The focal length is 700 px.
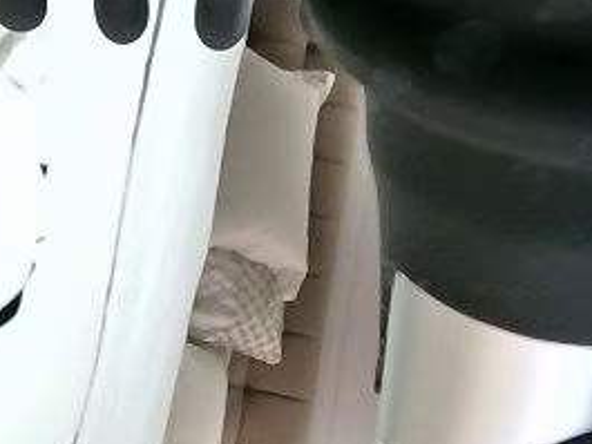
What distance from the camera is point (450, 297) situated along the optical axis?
0.216ft

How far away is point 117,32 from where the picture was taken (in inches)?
7.06

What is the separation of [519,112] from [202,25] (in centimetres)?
13.7

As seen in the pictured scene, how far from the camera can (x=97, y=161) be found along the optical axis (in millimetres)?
839

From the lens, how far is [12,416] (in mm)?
737

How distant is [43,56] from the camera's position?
0.63 metres

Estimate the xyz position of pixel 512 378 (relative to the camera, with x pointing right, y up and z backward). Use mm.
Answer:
(18, -14, -67)

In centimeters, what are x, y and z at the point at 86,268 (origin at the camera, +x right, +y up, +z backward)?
(-26.6, -6.1, -86.5)

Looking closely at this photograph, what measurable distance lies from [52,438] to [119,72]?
48.1 cm

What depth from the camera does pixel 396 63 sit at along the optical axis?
0.193ft

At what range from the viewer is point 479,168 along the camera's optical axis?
0.193 feet

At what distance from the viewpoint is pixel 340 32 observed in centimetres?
6.3

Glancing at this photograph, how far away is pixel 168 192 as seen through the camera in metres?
1.10

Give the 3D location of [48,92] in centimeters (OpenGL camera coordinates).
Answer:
(-24.7, 13.0, -66.3)
